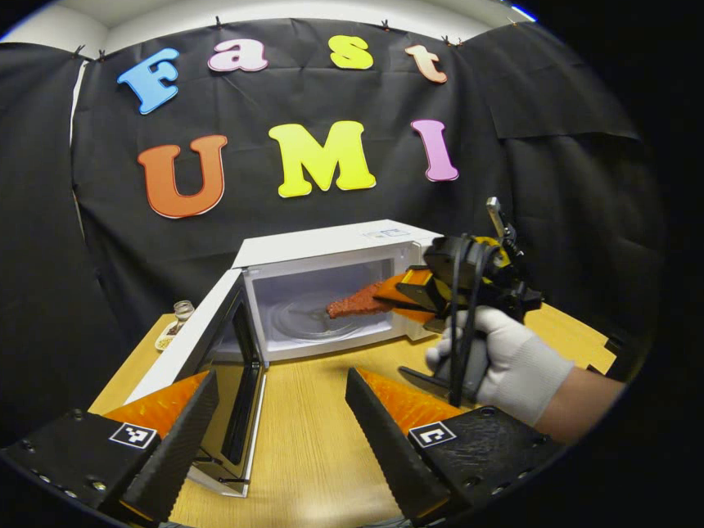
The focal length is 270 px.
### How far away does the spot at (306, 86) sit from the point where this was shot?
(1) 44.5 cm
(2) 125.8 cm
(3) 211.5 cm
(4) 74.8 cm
4

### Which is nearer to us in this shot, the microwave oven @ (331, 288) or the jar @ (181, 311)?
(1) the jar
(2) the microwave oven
1

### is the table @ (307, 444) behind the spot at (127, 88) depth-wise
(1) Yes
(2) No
2

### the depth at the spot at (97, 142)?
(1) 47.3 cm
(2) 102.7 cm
1

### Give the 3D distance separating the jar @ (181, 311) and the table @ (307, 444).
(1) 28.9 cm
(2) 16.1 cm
1

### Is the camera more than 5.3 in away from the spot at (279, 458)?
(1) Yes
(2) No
1

